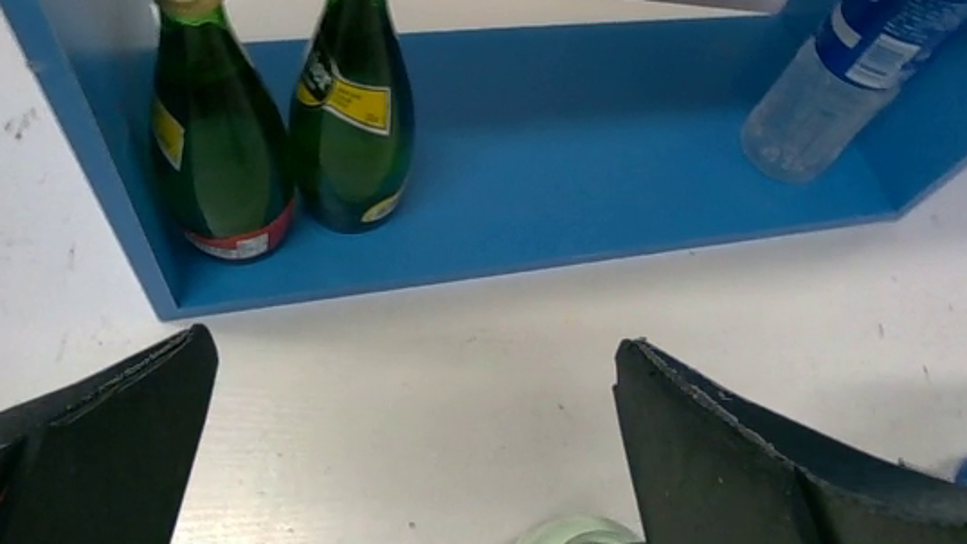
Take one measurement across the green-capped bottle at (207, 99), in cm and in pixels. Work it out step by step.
True span ≈ 5.3 cm
Opposite edges: (152, 108), (266, 91)
Span in pixels = √((266 - 152)² + (108 - 91)²) = 115 px
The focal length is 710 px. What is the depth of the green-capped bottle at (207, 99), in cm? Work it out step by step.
Depth = focal length · true span / span in pixels = 710 · 5.3 / 115 = 32.7 cm
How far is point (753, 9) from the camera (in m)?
0.610
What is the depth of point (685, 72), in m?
0.542
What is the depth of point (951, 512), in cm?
6.1
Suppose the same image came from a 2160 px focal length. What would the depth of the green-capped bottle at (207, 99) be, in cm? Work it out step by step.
Depth = focal length · true span / span in pixels = 2160 · 5.3 / 115 = 99.5 cm
